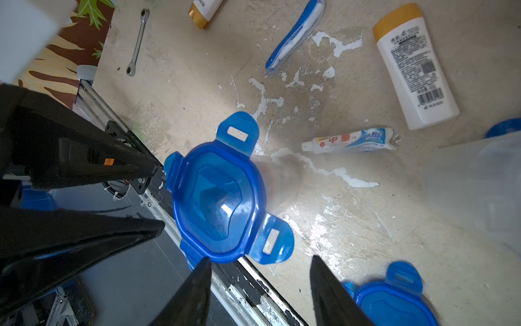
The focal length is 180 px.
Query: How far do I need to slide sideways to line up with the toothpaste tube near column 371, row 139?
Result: 13 centimetres right.
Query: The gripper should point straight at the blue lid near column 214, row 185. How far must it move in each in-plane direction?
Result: 3 centimetres left and 1 centimetre up.
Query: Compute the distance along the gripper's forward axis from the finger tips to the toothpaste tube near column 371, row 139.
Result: 14 centimetres.
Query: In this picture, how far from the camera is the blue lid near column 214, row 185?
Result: 14 centimetres.
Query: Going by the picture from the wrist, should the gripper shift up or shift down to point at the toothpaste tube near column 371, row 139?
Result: Up.
